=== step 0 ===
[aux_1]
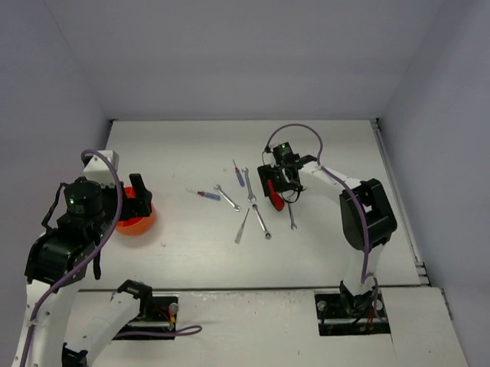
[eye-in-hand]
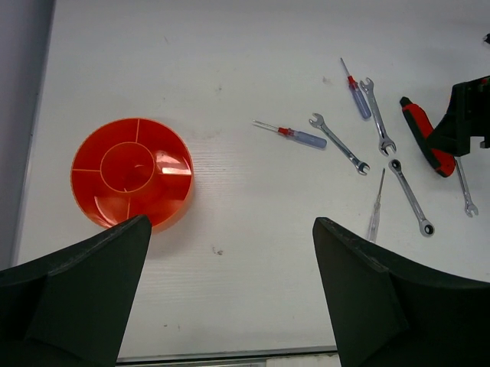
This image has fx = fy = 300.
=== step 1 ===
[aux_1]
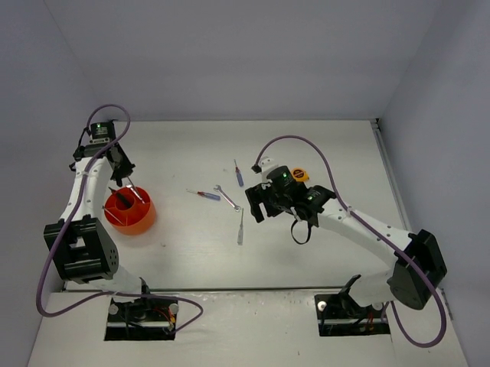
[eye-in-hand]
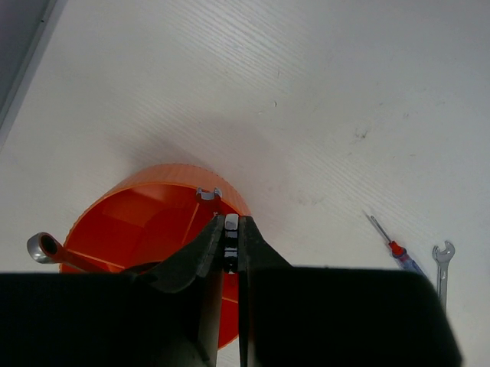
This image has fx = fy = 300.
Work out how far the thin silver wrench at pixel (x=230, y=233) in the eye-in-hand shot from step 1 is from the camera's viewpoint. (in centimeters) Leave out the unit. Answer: 12.9
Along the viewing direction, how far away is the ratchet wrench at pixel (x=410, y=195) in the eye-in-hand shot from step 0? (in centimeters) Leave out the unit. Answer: 49.7
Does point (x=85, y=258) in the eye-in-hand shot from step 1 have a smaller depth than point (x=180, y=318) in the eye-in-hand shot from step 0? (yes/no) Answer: yes
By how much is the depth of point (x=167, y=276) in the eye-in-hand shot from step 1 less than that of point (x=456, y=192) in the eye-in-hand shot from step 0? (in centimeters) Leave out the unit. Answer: 43.2
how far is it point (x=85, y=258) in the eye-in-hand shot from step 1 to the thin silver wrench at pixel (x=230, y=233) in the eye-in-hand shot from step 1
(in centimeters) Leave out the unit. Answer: 14.2
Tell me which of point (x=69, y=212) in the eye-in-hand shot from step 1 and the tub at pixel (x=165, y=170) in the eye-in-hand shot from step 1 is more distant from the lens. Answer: point (x=69, y=212) in the eye-in-hand shot from step 1
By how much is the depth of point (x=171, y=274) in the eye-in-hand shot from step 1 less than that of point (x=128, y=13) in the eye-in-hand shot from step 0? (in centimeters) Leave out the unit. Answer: 45.0
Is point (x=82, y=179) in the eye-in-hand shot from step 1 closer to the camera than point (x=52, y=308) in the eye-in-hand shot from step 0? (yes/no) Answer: no
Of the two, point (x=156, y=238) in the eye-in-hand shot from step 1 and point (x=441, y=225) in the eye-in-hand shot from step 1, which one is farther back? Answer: point (x=441, y=225) in the eye-in-hand shot from step 1
